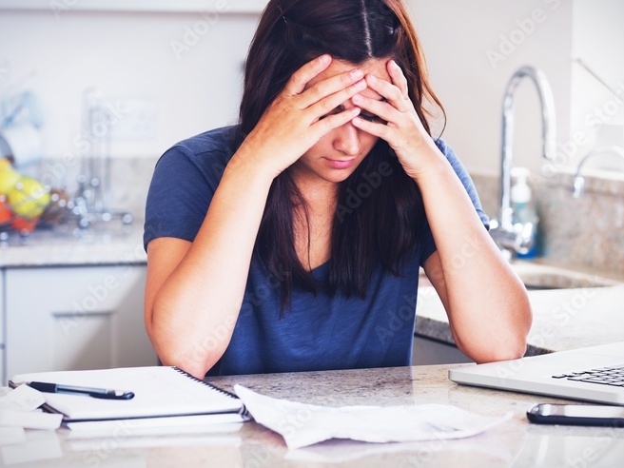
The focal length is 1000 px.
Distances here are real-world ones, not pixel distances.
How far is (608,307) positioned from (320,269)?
664mm

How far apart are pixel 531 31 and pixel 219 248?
1.51m

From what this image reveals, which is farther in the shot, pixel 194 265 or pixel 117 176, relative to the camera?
pixel 117 176

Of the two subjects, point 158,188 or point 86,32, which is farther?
point 86,32

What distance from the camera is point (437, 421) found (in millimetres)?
985

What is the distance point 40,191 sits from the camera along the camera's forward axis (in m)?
2.52

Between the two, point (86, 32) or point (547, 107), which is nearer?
point (547, 107)

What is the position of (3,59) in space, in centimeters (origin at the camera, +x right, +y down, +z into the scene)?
(-86, -48, 280)

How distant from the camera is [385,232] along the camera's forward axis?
1480 millimetres

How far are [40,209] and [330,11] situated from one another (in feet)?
4.56

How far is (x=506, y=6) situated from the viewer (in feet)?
8.63

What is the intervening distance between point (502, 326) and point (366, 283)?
22 centimetres

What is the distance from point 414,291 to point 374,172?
0.63 ft

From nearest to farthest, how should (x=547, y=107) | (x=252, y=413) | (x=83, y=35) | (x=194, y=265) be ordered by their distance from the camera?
(x=252, y=413)
(x=194, y=265)
(x=547, y=107)
(x=83, y=35)

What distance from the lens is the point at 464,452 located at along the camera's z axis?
91cm

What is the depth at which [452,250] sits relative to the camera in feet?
4.52

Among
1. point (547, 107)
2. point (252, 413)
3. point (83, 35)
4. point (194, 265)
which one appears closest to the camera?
point (252, 413)

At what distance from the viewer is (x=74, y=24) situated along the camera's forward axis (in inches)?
112

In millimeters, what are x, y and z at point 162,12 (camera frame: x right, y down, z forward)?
(-429, -633, 2882)

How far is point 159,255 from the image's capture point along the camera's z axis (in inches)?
54.3

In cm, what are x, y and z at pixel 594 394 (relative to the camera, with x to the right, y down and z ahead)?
(31, 17, 109)

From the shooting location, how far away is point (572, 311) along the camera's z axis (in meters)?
1.80

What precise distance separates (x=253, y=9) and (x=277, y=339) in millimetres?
1597
